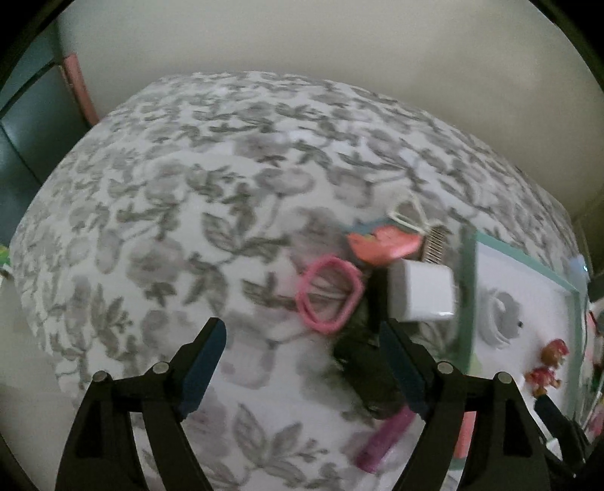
**Question:** Please compute the straight-line distance between the spot at <440, 266> and the spot at <325, 420>.
A) 0.15 metres
B) 0.31 metres
C) 0.46 metres
D) 0.21 metres
**Answer:** A) 0.15 metres

**Question:** What's the range from the camera to the spot at <381, 246>?
A) 0.09 metres
B) 0.40 metres
C) 0.83 metres
D) 0.19 metres
**Answer:** D) 0.19 metres

**Question:** Compare the depth of the spot at <325, 420> and the spot at <463, 162>; which is closer to the camera?
A) the spot at <325, 420>
B) the spot at <463, 162>
**Answer:** A) the spot at <325, 420>

**Question:** Can you estimate how far the spot at <426, 316> is from the spot at <381, 246>?
A) 0.08 metres
B) 0.12 metres
**Answer:** A) 0.08 metres

**Question:** Could you tell me how far apart the spot at <239, 248> and the spot at <383, 403> really are?
A) 0.10 metres
B) 0.18 metres
**Answer:** B) 0.18 metres

